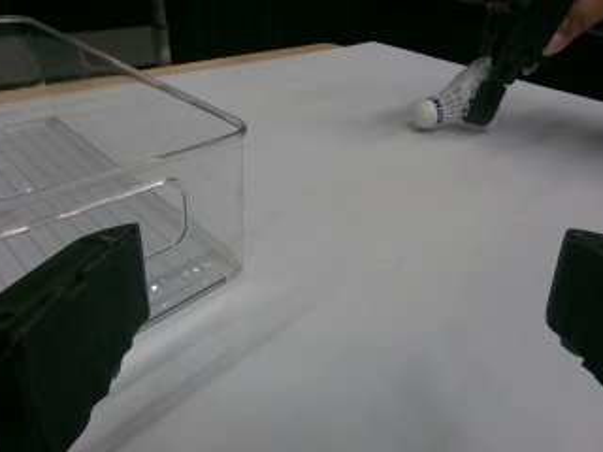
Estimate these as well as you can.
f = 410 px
[INFO] real distance the shuttlecock at (445, 104) to point (34, 102): 36 centimetres
[INFO] closer to camera (the shuttlecock at (445, 104) vs point (536, 381)): point (536, 381)
[INFO] further back: point (23, 34) or point (400, 61): point (400, 61)
[INFO] range to point (266, 396): 16 centimetres
[INFO] depth difference (point (34, 102) farther than point (65, 309)): 29 centimetres
